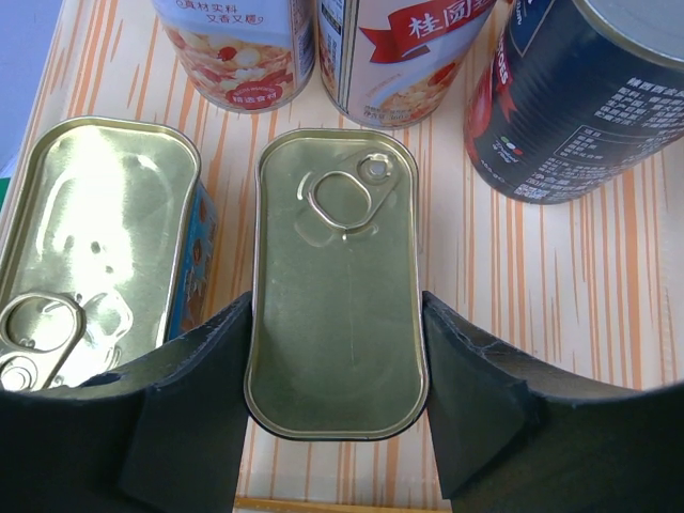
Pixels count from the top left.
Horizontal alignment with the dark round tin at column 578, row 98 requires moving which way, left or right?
For the dark round tin at column 578, row 98, it's right.
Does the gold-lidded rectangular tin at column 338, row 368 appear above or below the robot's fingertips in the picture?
In the picture, the gold-lidded rectangular tin at column 338, row 368 is below the robot's fingertips.
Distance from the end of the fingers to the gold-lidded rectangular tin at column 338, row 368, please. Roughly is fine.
About 30mm from the gold-lidded rectangular tin at column 338, row 368.
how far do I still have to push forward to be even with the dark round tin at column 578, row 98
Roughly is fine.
It's 25mm.
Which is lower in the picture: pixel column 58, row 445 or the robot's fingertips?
Pixel column 58, row 445 is lower in the picture.
